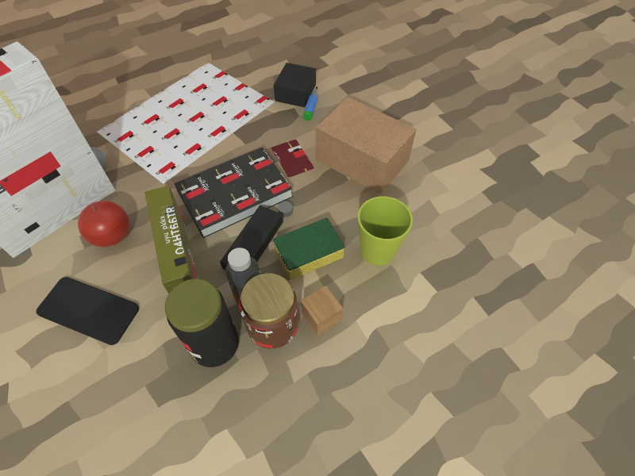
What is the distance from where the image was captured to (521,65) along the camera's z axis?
1017 mm

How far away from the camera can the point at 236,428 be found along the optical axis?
0.59 m

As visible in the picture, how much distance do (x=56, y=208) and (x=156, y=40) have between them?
1.770 feet

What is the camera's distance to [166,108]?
938 millimetres

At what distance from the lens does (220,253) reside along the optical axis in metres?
0.74

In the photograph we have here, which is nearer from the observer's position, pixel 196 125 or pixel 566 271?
pixel 566 271

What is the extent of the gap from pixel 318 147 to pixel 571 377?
1.781ft

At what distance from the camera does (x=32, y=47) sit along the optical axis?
41.51 inches

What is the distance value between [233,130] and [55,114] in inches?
12.99

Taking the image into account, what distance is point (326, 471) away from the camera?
563 mm

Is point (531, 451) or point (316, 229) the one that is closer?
point (531, 451)

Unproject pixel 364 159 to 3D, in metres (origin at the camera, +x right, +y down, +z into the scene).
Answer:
(0.081, -0.134, 0.768)

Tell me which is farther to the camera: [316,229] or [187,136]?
[187,136]

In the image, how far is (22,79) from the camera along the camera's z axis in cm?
58.9

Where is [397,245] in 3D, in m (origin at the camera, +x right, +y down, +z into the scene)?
(0.119, 0.011, 0.671)

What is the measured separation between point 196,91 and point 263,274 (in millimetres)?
547

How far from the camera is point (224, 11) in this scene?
3.740ft
